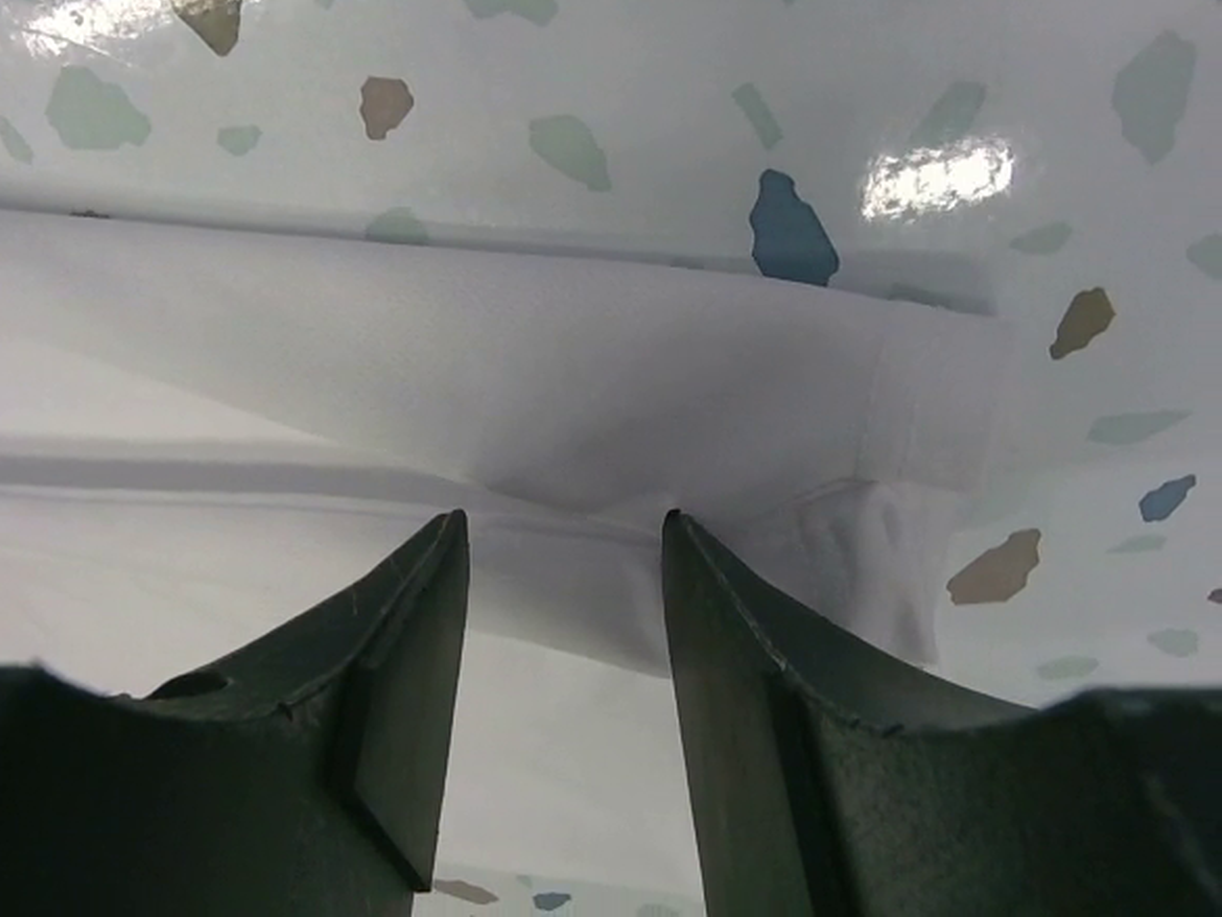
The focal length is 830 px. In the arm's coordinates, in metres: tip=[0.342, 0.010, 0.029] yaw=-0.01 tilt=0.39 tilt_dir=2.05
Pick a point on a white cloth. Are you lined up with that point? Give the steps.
White cloth: pixel (161, 435)
Where the gripper would land: (582, 466)
Offset right in the picture ≈ -0.097 m
Offset up in the picture ≈ -0.004 m
Picture right, in the arm's axes = (cos(yaw), sin(yaw)) = (cos(-0.01), sin(-0.01)) = (1.000, -0.010)
Picture up, in the arm's axes = (-sin(yaw), cos(yaw)) = (0.010, 1.000)
Move = offset right × picture right + offset up × picture up = -0.097 × (1.000, -0.010) + (-0.004) × (0.010, 1.000) = (-0.097, -0.003) m
Target = tip + move = (0.342, 0.010) + (-0.097, -0.003) = (0.245, 0.007) m
Length of the move = √((-0.097)² + (-0.003)²) = 0.097 m
Lined up (within 0.02 m)? 0.097 ≥ 0.02, so no
